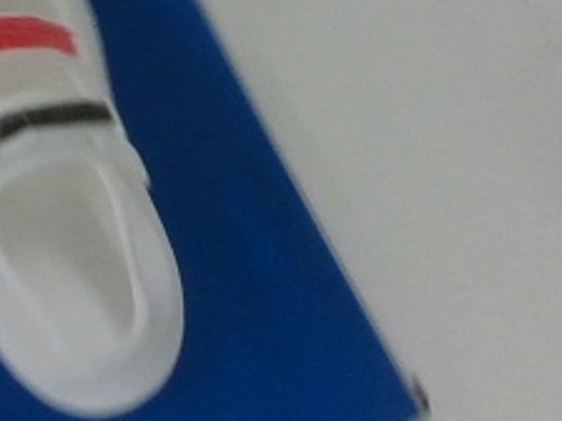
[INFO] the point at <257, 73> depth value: 0.290 m
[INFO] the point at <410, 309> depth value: 0.297 m
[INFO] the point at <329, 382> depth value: 0.292 m
